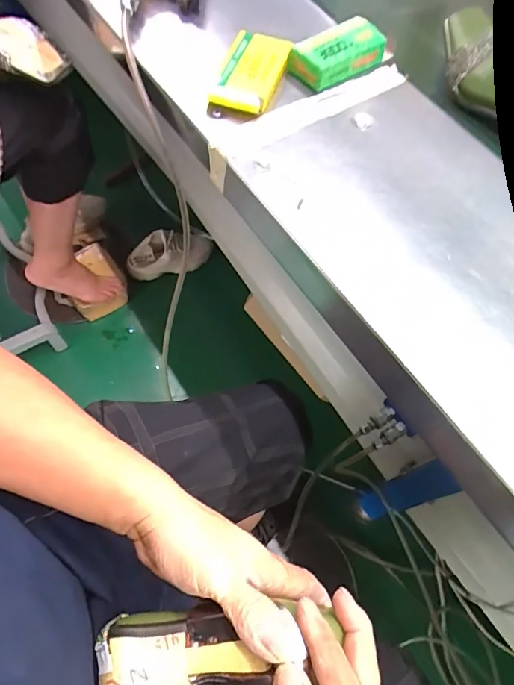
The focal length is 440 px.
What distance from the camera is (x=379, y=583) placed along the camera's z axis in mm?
918

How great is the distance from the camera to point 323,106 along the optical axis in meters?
0.468

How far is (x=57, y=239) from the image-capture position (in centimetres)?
91.0

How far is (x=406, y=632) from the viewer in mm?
856

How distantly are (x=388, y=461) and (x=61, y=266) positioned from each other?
0.781m

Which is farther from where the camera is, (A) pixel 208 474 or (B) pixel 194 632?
(A) pixel 208 474

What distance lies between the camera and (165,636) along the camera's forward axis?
0.978ft

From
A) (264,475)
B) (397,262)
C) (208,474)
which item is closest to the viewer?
(397,262)

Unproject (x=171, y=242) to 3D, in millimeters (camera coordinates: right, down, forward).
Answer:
(-223, -260, 1151)

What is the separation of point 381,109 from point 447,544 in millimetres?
706

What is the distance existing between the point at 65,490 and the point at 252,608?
14.4 centimetres

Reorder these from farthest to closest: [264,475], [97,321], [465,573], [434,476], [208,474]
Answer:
[97,321], [465,573], [434,476], [264,475], [208,474]

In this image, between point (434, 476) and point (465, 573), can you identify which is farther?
point (465, 573)

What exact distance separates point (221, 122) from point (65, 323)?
819mm

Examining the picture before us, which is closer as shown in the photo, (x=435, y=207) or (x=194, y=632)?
(x=194, y=632)

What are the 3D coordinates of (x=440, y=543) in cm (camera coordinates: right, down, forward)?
(32.7, 35.9, 78.8)

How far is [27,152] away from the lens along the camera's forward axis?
2.412 ft

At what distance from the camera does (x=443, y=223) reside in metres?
0.416

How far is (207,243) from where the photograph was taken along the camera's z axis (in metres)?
1.182

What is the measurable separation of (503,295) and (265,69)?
1.046ft

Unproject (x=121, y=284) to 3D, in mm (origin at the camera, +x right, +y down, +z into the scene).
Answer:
(-339, -145, 1106)

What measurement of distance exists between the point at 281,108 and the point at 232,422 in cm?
34.7

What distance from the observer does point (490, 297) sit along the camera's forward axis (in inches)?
15.03
